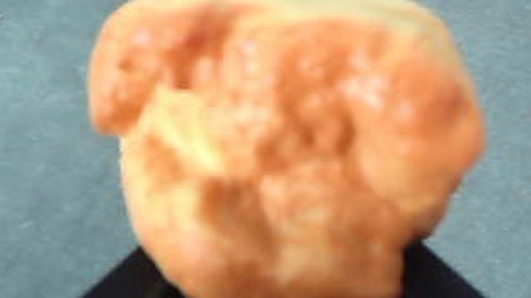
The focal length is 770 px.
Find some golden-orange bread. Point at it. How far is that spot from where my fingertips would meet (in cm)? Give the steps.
Where the fingertips would meet: pixel (283, 234), depth ≈ 12.3 cm
Golden-orange bread: pixel (295, 120), depth ≈ 8.5 cm
Ahead = object depth - fingertip depth = 8.5 - 12.3 = -3.8 cm
Right of the fingertips ≈ 0.1 cm
Down from the fingertips ≈ -2.2 cm
Straight-line distance = √(ahead² + right² + down²) = √((-3.8)² + 0.1² + (-2.2)²) = 4.4 cm
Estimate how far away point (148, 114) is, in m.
0.090
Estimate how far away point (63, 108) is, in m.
0.475
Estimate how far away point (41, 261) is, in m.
0.437
